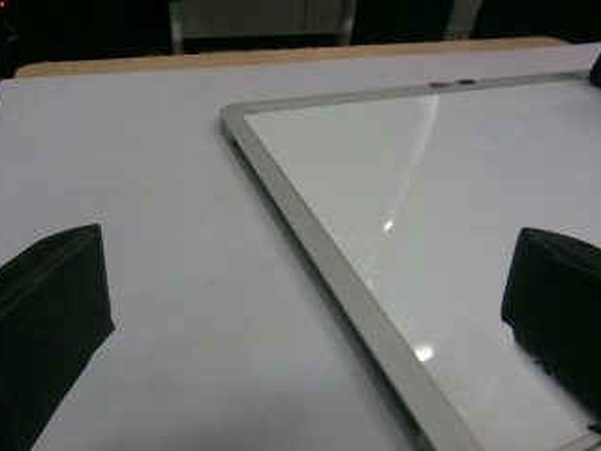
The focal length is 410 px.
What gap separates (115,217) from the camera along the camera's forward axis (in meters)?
0.229

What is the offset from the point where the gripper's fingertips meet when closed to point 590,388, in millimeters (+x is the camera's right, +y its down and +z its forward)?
(49, 20, -41)

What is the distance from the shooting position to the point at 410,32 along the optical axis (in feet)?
6.519

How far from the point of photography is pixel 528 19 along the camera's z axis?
1144 millimetres

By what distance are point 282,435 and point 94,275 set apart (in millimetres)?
103

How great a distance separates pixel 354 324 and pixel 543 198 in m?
0.175

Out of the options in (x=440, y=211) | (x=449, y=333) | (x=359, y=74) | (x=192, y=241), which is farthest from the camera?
(x=359, y=74)

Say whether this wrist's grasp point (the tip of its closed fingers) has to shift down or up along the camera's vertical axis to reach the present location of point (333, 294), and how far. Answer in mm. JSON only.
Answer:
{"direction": "down", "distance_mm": 24}

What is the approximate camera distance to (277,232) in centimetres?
23.3

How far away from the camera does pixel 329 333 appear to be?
185 mm

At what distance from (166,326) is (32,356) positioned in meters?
0.120

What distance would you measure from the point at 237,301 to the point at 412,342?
8.1cm

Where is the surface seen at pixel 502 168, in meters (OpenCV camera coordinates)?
(0.141, -0.040, 0.298)

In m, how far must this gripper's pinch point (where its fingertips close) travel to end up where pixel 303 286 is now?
0.093

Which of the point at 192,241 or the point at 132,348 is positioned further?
the point at 192,241

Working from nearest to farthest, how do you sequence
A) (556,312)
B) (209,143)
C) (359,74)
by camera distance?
(556,312), (209,143), (359,74)

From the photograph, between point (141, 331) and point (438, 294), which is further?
point (438, 294)

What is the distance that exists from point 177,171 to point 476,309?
0.194 metres

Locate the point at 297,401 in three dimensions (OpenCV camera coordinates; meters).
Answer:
(-0.001, 0.069, 0.160)

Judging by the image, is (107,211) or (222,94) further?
(222,94)

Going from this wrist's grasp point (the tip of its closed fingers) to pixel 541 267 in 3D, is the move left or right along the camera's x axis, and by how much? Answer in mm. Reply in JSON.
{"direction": "right", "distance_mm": 46}

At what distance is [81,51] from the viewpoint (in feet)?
5.187

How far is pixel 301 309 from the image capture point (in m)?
0.194

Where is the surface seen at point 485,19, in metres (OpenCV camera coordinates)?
(0.538, -0.602, 1.233)

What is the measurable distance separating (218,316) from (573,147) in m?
0.308

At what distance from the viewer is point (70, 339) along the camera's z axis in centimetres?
7.1

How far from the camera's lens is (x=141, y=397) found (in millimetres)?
153
